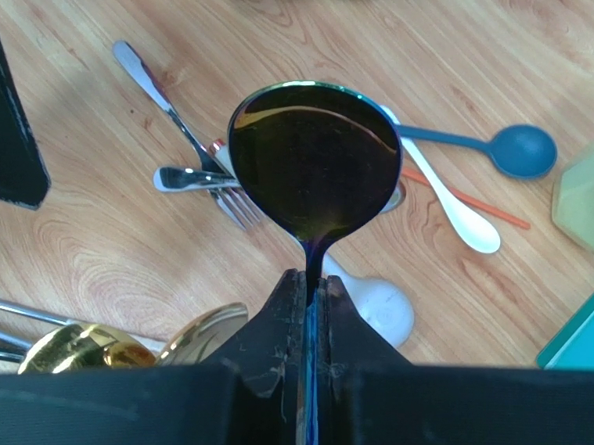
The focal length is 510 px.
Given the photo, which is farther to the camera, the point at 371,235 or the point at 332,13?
the point at 332,13

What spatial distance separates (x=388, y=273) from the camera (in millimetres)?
338

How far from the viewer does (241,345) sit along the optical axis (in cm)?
9.3

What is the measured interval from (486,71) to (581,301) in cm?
18.0

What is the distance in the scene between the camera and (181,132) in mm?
352

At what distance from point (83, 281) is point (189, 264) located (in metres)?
0.067

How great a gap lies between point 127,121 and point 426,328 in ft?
0.807

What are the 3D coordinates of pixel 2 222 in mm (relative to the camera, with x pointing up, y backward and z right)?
(0, -333, -190)

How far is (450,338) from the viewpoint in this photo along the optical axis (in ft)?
1.085

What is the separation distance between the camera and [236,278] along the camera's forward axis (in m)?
0.333

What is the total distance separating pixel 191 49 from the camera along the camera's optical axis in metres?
0.365

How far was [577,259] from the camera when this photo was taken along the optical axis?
0.346m

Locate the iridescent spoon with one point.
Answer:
[317,171]

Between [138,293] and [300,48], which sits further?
[300,48]

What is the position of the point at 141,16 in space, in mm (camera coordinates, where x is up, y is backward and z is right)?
(148, -368, -112)

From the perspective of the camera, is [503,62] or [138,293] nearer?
[138,293]

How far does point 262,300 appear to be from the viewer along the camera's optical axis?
33.1 centimetres

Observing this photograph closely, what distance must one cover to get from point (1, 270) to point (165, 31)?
196 mm

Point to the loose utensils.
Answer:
[175, 177]
